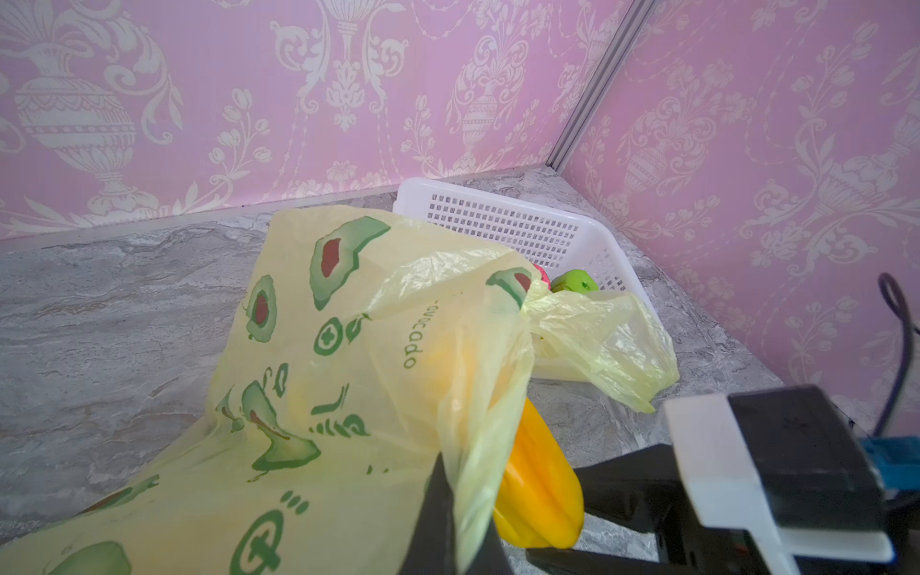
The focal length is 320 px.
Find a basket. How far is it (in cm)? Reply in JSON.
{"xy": [563, 240], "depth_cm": 54.5}
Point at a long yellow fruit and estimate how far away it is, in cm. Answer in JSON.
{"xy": [538, 513], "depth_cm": 15.5}
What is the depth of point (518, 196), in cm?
72.1
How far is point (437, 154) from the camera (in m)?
0.65
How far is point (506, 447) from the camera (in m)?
0.09
